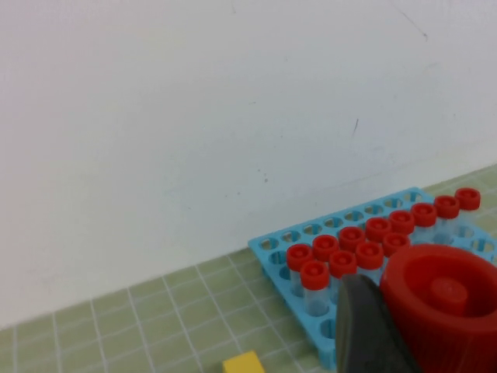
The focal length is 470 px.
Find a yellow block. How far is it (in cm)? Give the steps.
Location: (245, 361)
Endpoints: (224, 361), (259, 361)
Apparent span = 259 - 224 = 35 px
Physical span: about 3.9 cm
Depth = focal length * physical span / apparent span = 470 * 3.9 / 35 = 52.4 cm
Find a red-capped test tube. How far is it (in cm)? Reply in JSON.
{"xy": [314, 275], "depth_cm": 51.8}
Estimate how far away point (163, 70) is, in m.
0.556
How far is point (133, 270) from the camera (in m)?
0.678
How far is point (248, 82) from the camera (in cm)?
59.8
